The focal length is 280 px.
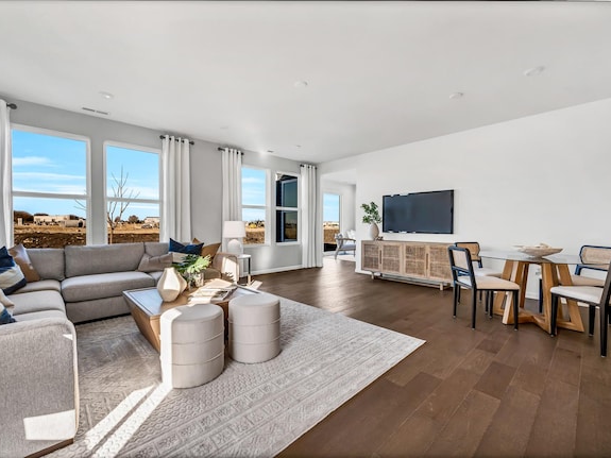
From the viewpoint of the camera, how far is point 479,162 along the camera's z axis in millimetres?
4538

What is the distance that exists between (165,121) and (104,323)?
2925 mm

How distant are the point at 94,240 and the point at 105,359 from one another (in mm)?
2584

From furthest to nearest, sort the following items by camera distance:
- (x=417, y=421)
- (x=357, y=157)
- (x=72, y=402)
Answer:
1. (x=357, y=157)
2. (x=417, y=421)
3. (x=72, y=402)

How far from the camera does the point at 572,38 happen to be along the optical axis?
7.66ft

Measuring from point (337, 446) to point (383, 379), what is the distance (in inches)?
27.7

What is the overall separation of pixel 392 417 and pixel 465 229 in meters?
3.97

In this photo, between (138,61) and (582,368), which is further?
(138,61)

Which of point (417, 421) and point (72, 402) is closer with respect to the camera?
point (72, 402)

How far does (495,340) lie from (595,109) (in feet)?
10.7

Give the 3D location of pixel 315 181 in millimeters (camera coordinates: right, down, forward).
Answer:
(225, -1212, 7044)

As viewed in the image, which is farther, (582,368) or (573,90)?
(573,90)

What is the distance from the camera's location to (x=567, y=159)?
3780 millimetres

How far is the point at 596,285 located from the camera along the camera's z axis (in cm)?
303

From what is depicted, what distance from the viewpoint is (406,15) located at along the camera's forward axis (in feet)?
6.58

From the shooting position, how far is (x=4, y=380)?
1157 mm

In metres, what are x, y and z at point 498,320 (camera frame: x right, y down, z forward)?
(2.15, 1.02, 3.17)

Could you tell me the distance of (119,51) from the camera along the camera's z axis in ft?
7.87

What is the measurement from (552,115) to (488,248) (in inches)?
78.5

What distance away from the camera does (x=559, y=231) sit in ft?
12.7

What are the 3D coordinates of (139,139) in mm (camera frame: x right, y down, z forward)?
(-2686, -1440, 4382)

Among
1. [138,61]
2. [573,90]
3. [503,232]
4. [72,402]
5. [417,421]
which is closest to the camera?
[72,402]

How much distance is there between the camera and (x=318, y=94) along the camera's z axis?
3265mm
